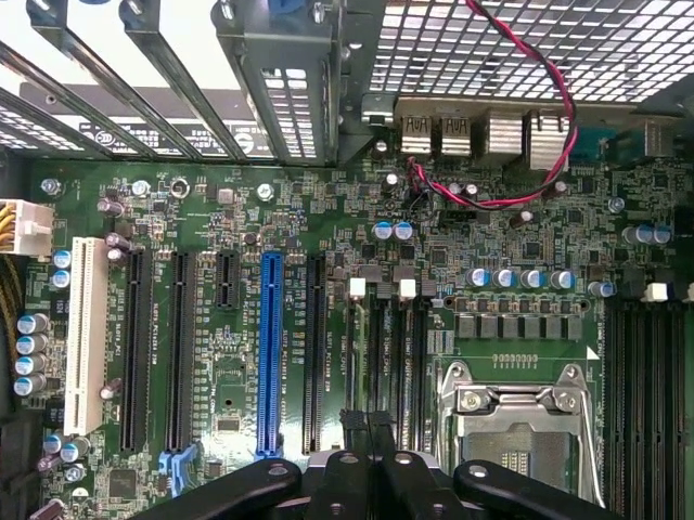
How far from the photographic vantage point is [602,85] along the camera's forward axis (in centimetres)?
15.6

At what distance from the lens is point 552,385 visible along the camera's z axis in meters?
0.203

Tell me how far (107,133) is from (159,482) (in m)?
0.156

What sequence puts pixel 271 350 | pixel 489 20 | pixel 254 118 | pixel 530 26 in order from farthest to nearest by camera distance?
1. pixel 271 350
2. pixel 254 118
3. pixel 530 26
4. pixel 489 20

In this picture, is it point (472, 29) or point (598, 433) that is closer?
point (472, 29)

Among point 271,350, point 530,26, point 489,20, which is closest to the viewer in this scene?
point 489,20

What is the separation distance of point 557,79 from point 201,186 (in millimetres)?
156

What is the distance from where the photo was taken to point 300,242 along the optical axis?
20.2cm

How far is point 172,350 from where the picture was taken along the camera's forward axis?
197mm

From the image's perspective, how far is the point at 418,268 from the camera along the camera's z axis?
0.668 feet

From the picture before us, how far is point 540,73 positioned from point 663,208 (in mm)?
115

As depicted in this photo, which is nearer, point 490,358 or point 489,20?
point 489,20

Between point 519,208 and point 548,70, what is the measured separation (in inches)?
4.30

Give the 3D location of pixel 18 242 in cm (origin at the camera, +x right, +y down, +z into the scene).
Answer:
(-13.7, -1.0, 17.6)

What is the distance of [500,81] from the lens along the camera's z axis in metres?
0.156

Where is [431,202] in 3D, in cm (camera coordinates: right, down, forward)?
(4.0, -3.0, 20.4)

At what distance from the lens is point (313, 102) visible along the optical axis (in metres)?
0.131

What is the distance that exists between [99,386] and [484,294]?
0.183m

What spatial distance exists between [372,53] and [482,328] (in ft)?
0.423

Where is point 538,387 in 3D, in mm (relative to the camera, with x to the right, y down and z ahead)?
(91, 58, 200)

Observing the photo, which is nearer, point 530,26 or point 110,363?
point 530,26

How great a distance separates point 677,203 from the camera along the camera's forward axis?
210mm

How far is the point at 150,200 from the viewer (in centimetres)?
20.1
